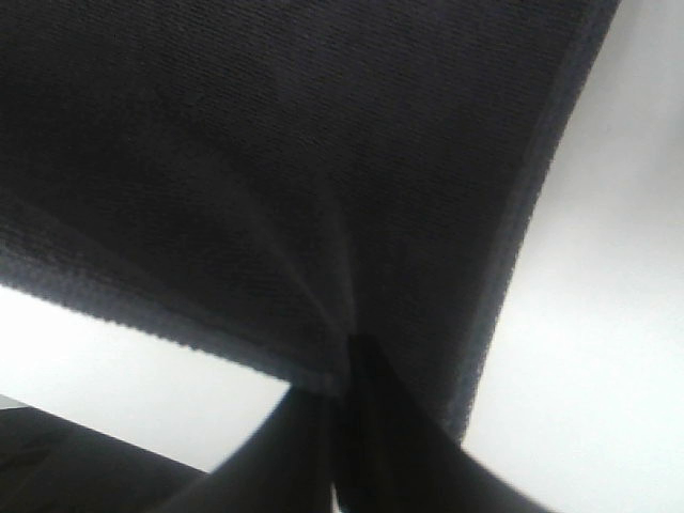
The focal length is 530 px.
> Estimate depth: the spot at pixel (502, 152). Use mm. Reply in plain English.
156 mm, roughly.
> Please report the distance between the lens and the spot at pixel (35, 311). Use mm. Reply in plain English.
The camera is 230 mm from the spot at pixel (35, 311).
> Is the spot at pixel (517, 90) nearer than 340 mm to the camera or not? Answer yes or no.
Yes
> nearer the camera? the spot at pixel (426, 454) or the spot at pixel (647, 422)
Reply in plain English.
Looks like the spot at pixel (426, 454).
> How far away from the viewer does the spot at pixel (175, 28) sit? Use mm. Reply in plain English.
I'd say 154 mm.
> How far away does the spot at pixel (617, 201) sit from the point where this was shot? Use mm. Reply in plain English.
Depth: 166 mm.
